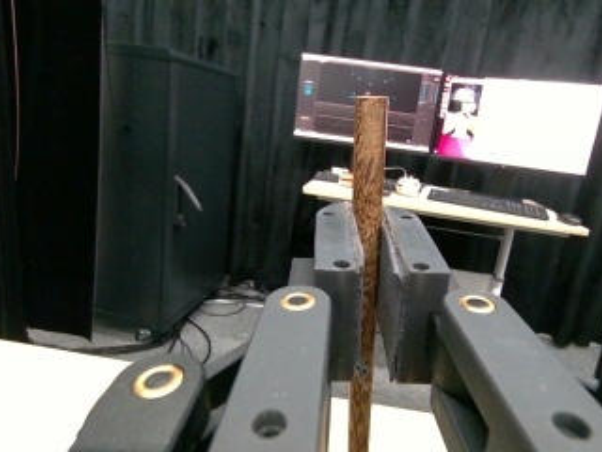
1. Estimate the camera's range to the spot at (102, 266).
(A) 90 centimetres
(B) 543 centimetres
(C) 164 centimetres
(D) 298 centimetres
C
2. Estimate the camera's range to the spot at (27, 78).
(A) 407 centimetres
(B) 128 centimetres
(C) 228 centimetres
B
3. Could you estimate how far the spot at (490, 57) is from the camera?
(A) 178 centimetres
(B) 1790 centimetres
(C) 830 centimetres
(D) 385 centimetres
A
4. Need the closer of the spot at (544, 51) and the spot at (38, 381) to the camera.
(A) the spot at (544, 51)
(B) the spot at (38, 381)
B
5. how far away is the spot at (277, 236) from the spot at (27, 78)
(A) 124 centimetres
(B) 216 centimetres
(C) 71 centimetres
A
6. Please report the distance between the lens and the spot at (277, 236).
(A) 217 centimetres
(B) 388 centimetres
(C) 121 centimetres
A
